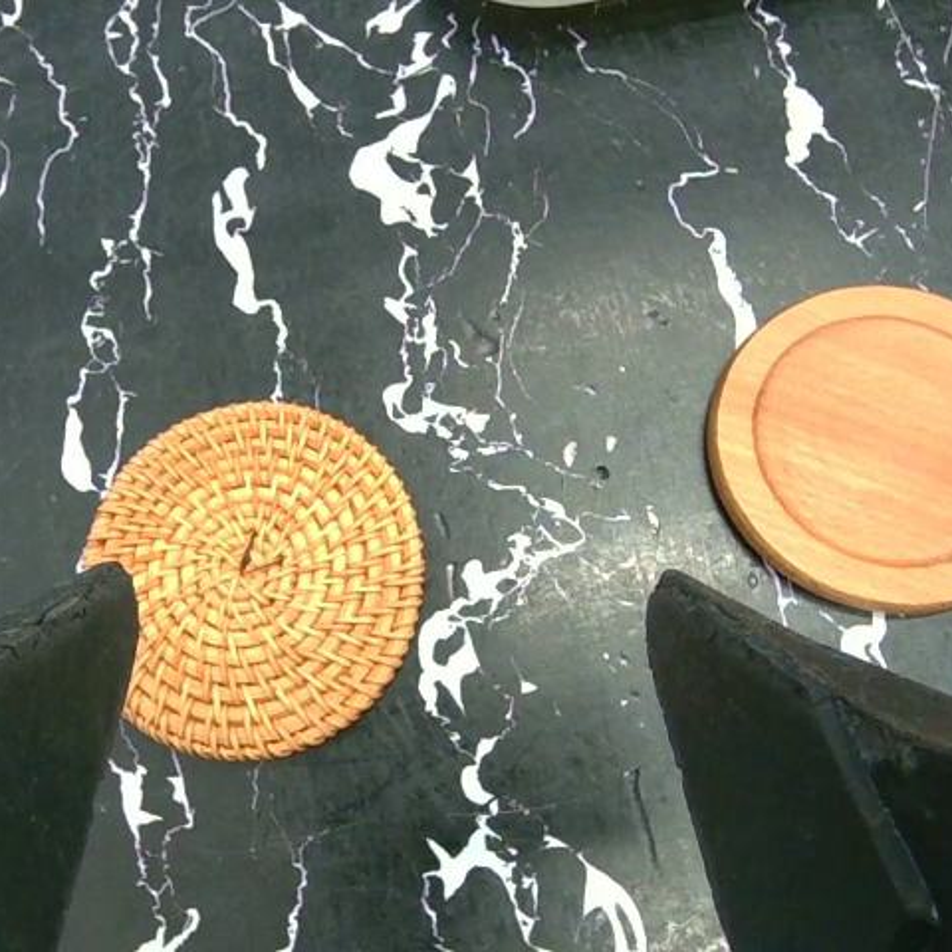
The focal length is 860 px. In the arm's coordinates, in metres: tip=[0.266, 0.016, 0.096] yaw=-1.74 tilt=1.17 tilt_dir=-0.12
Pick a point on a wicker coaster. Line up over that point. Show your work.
Wicker coaster: pixel (258, 526)
Going straight down, the gripper lands at: (425, 639)
Gap right in the image: about -0.045 m
Gap up in the image: about 0.030 m
Image right, in the arm's axes = (cos(yaw), sin(yaw)) = (cos(-1.74), sin(-1.74)) = (-0.168, -0.986)
Image up, in the arm's axes = (-sin(yaw), cos(yaw)) = (0.986, -0.168)
Move = gap right * image right + gap up * image up = -0.045 * (-0.168, -0.986) + 0.030 * (0.986, -0.168) = (0.037, 0.039) m
New position = tip + move = (0.266, 0.016) + (0.037, 0.039) = (0.303, 0.055) m
Length of the move = sqrt(0.037^2 + 0.039^2) = 0.054 m
Lined up before the move (within 0.02 m)? 0.054 >= 0.02, so no
